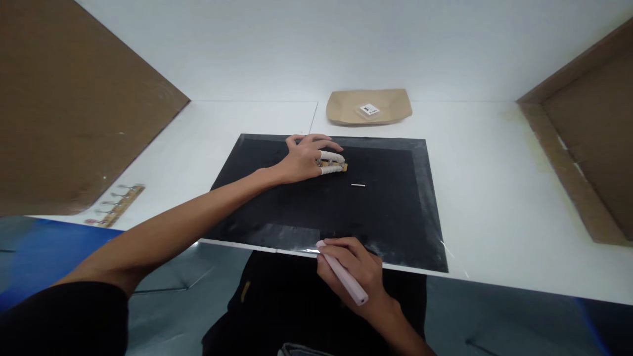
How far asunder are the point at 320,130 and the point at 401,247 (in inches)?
14.45

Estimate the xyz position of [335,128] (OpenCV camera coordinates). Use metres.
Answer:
(0.041, -0.166, 0.403)

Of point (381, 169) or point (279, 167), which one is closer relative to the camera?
point (279, 167)

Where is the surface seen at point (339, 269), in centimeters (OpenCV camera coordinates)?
(2.5, 15.8, 20.1)

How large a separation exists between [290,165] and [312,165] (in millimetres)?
36

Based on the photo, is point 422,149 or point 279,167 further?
point 422,149

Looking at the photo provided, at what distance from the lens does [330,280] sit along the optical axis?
0.20 metres

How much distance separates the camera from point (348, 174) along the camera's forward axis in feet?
1.06

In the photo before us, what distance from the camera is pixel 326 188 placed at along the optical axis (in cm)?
31.1

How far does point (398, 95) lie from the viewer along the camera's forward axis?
0.36 meters

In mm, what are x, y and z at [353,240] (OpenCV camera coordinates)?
(48, 123, 228)

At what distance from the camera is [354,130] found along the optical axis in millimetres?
389

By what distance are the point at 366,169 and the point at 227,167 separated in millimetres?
311

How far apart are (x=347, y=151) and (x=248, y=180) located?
22.1 centimetres

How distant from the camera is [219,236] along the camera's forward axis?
0.948ft

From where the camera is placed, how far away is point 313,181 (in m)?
0.32

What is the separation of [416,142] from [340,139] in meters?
0.17

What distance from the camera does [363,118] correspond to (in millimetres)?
384

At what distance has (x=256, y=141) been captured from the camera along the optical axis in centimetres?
38.8

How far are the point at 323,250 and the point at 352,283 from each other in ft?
0.19
